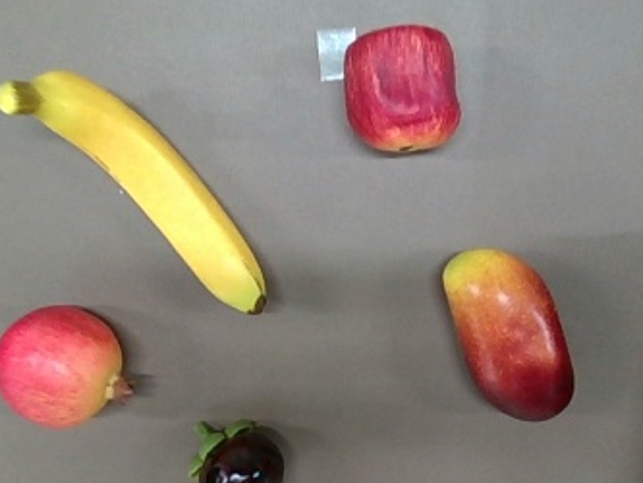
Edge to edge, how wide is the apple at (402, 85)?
Approx. 6.1 centimeters
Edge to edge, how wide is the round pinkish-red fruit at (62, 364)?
Approx. 7.9 centimeters
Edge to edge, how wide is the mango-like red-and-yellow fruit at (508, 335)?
Approx. 6.4 centimeters
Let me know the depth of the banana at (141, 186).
Approx. 46.1 centimeters
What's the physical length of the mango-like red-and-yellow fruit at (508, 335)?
Approx. 11.5 centimeters
